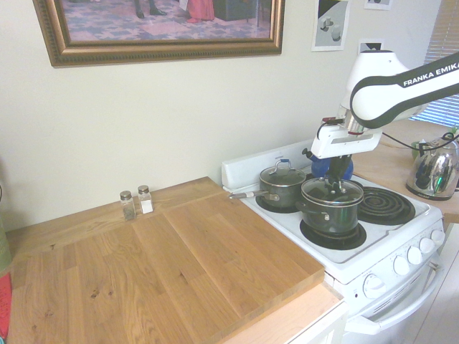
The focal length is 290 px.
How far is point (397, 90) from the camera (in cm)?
49.9
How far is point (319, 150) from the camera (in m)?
0.697
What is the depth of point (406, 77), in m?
0.485
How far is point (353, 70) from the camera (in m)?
0.636
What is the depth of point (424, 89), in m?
0.471
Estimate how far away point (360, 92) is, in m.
0.545
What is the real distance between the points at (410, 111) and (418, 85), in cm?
9.7
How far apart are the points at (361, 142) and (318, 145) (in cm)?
13.3
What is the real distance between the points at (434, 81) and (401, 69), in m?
0.142
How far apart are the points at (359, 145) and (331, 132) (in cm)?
11.6
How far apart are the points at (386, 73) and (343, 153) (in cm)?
21.1
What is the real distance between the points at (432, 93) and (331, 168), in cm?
34.7
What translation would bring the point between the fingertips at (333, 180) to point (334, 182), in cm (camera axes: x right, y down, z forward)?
-0.3, 0.4, -1.4
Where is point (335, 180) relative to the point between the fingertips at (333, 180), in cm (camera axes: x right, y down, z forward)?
-0.3, -0.3, -1.8
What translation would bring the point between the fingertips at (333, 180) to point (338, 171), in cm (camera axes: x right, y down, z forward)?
0.2, -2.6, -3.2
